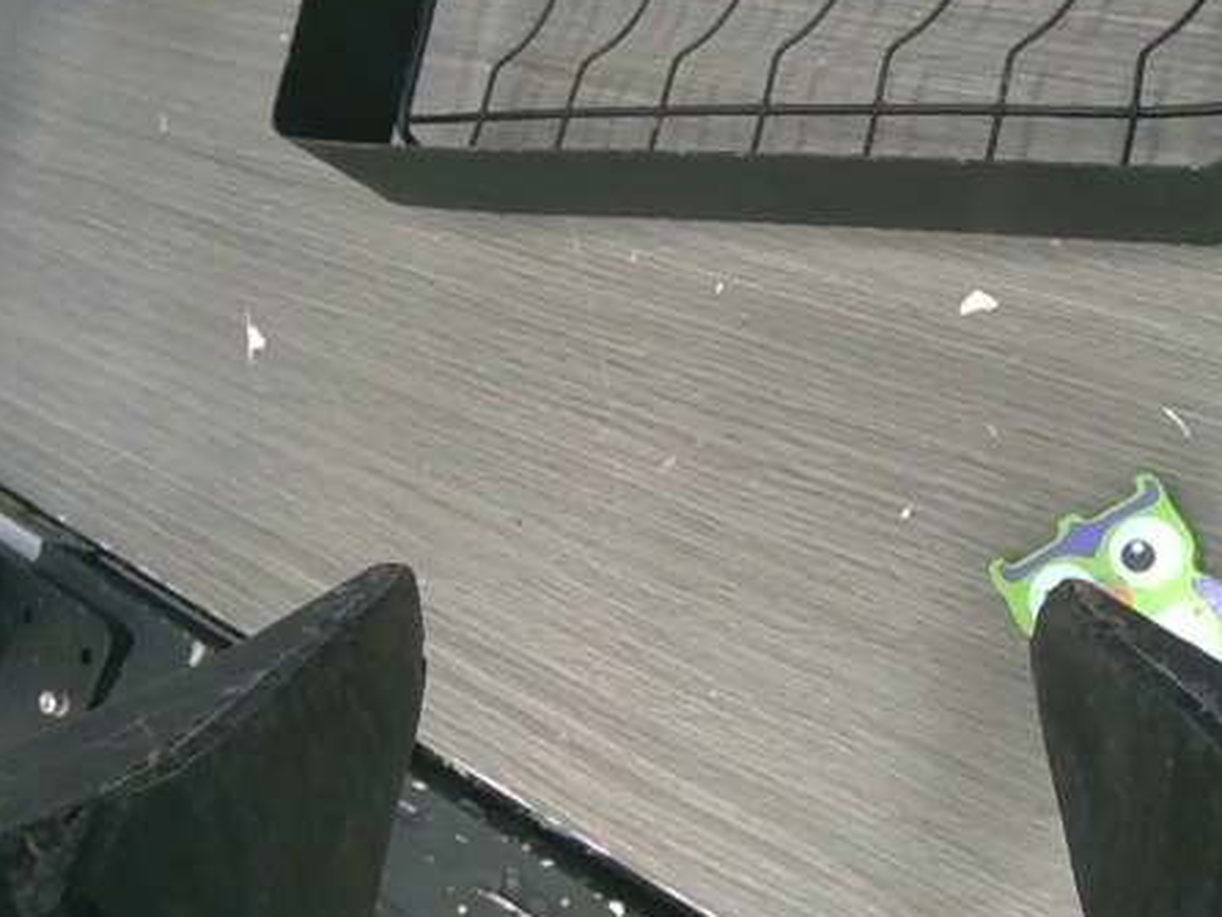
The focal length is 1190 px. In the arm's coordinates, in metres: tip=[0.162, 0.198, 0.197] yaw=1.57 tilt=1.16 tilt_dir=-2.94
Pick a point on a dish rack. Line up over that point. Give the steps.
Dish rack: pixel (784, 6)
Spot straight below the gripper: (1034, 683)
Error right in the image ≈ -0.060 m
Error up in the image ≈ 0.208 m
Image right, in the arm's axes = (cos(yaw), sin(yaw)) = (cos(1.57), sin(1.57)) = (0.001, 1.000)
Image up, in the arm's axes = (-sin(yaw), cos(yaw)) = (-1.000, 0.001)
Move = error right × image right + error up × image up = -0.060 × (0.001, 1.000) + 0.208 × (-1.000, 0.001) = (-0.208, -0.060) m
Target = tip + move = (0.162, 0.198) + (-0.208, -0.060) = (-0.046, 0.138) m
Distance to move = √((-0.208)² + (-0.060)²) = 0.216 m
Lined up to begin with (within 0.02 m)? 0.216 ≥ 0.02, so no
